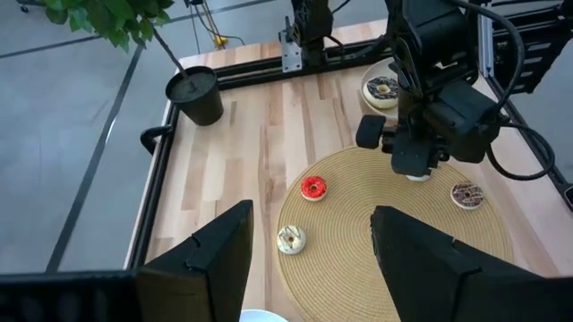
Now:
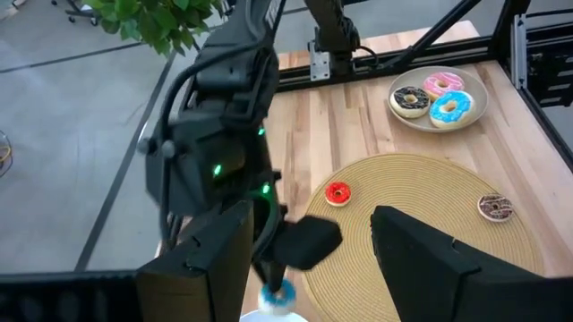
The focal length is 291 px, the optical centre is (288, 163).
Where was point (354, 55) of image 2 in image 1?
[326, 45]
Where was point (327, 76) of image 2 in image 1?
[299, 67]
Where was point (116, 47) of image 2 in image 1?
[77, 40]
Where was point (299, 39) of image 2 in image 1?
[270, 29]
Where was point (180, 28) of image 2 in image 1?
[138, 18]
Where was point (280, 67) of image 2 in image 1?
[252, 58]
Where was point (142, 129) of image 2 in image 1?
[110, 126]
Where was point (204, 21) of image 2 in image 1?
[165, 10]
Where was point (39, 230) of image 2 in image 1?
[0, 238]
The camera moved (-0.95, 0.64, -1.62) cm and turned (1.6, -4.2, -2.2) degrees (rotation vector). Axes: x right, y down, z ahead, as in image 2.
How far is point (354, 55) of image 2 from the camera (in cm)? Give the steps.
In image 1: (326, 45)
Lens distortion: small
Without the rotation = (326, 45) rotated by (-1.6, 4.2, 2.2) degrees = (352, 55)
Shift in x = 352 - 354 = -2 px, too small to triangulate
Depth ≈ 80.7 cm
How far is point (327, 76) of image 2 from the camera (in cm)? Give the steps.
In image 1: (299, 67)
Lens distortion: small
Without the rotation = (299, 67) rotated by (-1.6, 4.2, 2.2) degrees = (324, 76)
Shift in x = 324 - 327 = -3 px, too small to triangulate
Depth ≈ 74.8 cm
